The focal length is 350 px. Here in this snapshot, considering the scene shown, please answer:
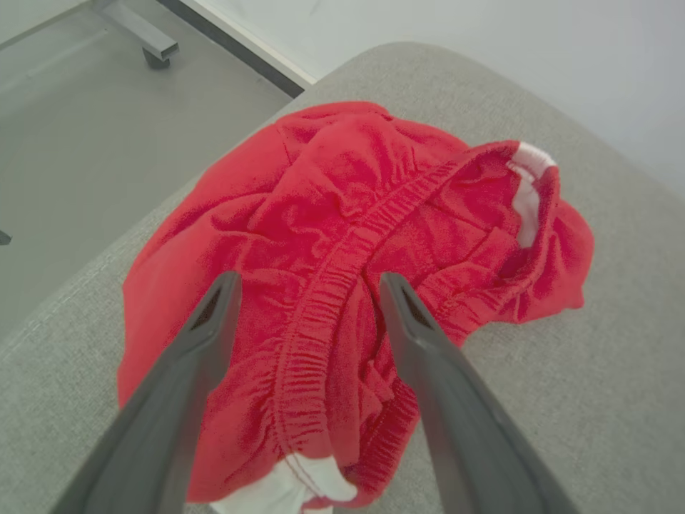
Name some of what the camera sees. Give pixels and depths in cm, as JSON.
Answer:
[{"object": "crumpled red garment", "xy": [383, 172], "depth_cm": 15.4}]

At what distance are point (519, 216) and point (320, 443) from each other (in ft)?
0.425

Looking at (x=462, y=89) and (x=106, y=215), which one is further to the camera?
(x=106, y=215)

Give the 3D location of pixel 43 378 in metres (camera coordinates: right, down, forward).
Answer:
(-0.137, 0.056, 0.138)

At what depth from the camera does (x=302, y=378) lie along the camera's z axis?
4.33 inches

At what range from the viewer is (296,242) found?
137 millimetres

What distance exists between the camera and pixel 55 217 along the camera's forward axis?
0.475 metres

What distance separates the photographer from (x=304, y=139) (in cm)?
16.2

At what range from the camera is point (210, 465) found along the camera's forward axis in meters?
0.098

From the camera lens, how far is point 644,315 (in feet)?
0.680

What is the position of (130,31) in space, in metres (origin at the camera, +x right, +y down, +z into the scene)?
(-0.405, -0.439, 0.623)

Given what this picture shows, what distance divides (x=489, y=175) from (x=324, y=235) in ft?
0.282

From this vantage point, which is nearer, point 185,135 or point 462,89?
point 462,89

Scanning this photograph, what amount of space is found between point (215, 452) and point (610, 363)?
0.197 metres

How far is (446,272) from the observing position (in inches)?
5.80

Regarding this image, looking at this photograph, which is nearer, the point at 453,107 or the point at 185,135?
the point at 453,107

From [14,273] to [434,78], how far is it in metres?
0.574

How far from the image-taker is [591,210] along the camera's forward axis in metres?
0.238
